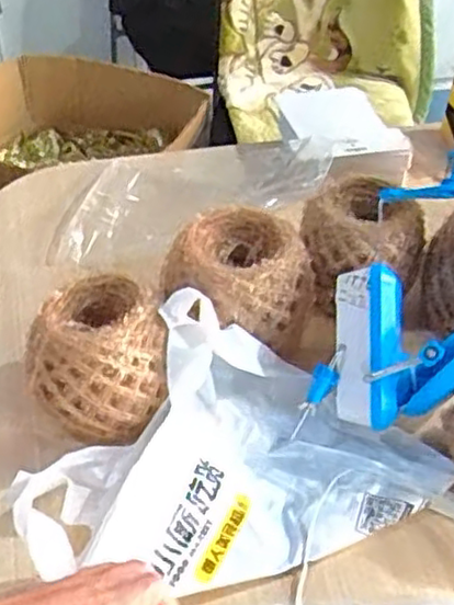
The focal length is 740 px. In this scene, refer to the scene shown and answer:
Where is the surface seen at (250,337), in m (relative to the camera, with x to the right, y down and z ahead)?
(0.023, 0.033, 0.716)

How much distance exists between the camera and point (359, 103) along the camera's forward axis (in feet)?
3.593

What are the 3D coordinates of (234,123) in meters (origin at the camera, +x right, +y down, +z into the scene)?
(0.018, -0.425, 1.765)

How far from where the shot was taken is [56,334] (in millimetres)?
670

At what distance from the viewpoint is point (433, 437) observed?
749mm

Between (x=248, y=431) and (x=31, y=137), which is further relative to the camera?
(x=31, y=137)

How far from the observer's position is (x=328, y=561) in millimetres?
643

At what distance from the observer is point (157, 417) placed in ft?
2.312

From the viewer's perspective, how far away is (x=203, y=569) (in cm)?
61.5

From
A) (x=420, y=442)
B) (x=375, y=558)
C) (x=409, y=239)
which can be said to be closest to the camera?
(x=375, y=558)

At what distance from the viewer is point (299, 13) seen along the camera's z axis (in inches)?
71.56

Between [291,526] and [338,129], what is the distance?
2.099 feet

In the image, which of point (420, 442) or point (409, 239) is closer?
point (420, 442)

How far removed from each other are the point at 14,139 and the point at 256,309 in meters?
1.553

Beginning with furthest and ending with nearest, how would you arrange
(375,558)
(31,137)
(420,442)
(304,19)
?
(31,137)
(304,19)
(420,442)
(375,558)

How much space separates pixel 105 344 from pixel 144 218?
38.6 cm

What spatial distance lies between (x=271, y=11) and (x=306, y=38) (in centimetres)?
10.9

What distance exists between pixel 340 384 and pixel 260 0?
140.0 cm

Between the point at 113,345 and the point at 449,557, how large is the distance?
0.351 metres

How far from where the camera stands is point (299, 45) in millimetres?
1867

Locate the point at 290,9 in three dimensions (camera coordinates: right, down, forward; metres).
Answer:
(0.155, -0.719, 1.820)

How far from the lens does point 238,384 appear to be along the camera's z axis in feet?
2.466

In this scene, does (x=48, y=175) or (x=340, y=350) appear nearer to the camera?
(x=340, y=350)
